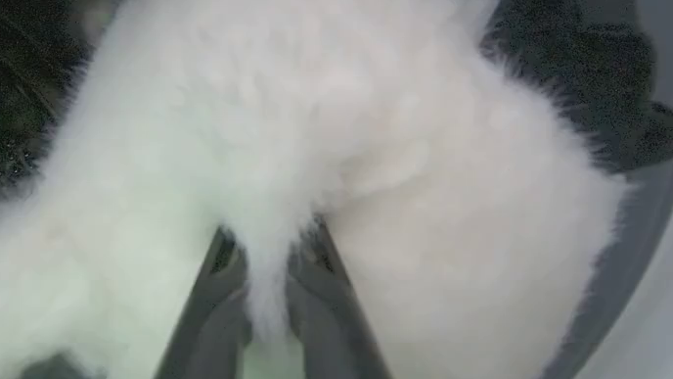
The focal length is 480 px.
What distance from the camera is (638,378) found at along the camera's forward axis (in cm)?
21.8

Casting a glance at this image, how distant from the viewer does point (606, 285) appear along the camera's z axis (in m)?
0.18

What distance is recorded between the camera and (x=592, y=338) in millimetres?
187

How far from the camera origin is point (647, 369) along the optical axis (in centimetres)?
21.7

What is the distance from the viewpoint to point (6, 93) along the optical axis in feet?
1.25

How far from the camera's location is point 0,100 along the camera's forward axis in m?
0.38
